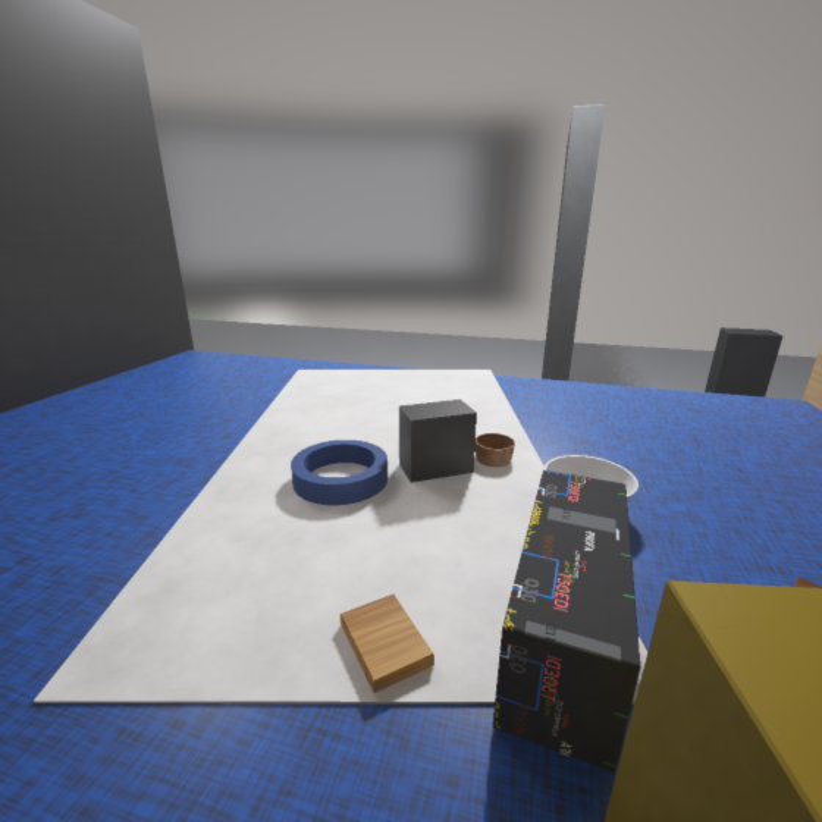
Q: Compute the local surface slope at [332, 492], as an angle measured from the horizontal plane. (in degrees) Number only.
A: 89
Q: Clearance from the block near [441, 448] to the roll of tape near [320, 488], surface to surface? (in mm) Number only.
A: 19
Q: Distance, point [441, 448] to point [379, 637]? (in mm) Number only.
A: 229
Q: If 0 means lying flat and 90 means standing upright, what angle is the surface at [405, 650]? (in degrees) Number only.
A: 0
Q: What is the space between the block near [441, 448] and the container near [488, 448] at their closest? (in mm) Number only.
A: 13
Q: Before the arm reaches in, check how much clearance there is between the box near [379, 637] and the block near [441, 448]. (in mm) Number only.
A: 172
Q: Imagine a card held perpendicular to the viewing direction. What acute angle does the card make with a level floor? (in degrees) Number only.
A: 69
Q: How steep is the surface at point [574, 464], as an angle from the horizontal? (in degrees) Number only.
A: 62
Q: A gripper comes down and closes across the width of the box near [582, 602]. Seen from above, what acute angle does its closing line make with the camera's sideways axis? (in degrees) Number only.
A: 21
